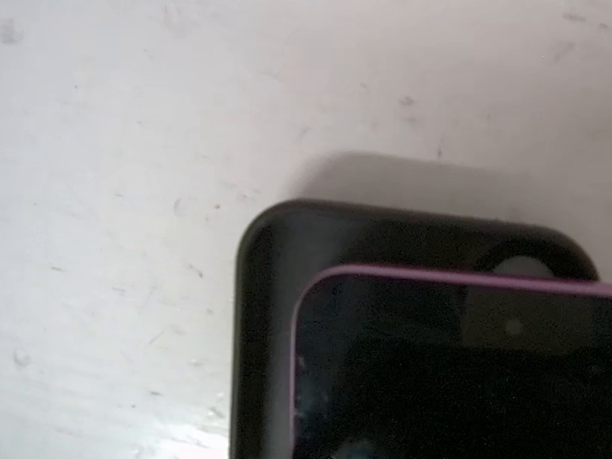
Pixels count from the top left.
The black phone case at pixel (x=266, y=333) sits 4.4 inches from the camera.
The camera is separated from point (x=568, y=165) by 3.7 inches.
The z-distance from the camera to point (x=94, y=134) is 5.0 inches.
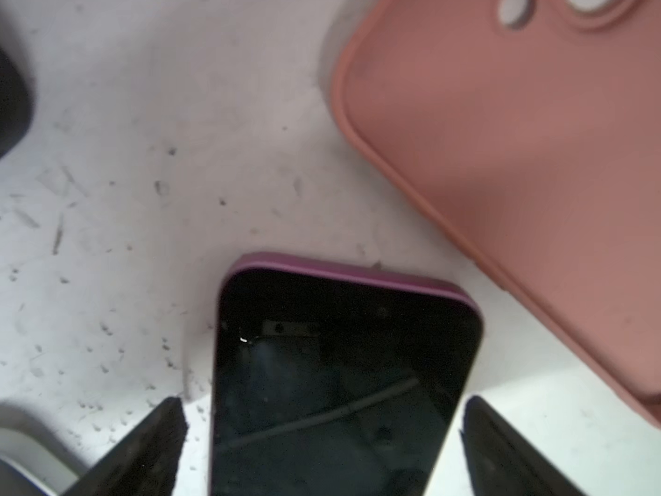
The pink phone case at pixel (x=556, y=174) sits 3.2 inches from the camera.
The camera is separated from the purple-edged phone at pixel (x=342, y=393) by 3.8 inches.
The z-distance from the camera to point (x=382, y=471) is 4.3 inches.
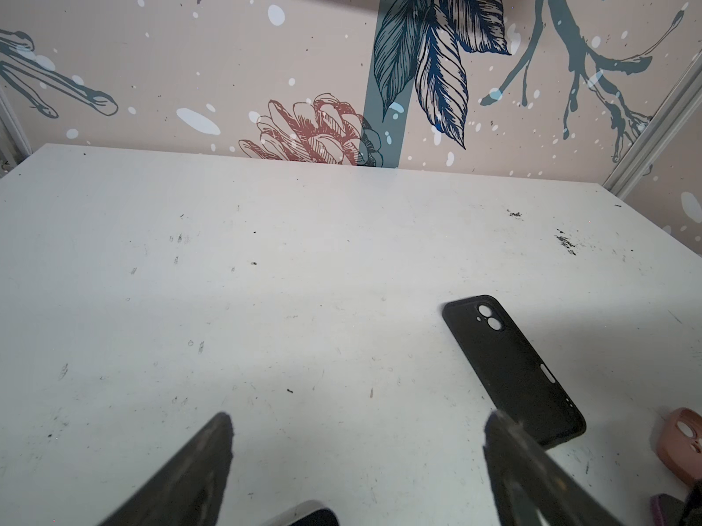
The empty black phone case at pixel (x=513, y=369) sits 12.0 inches from the camera.
The camera is separated from point (x=365, y=435) by 9.5 inches.
The z-distance from the camera to point (x=50, y=183) is 15.7 inches.
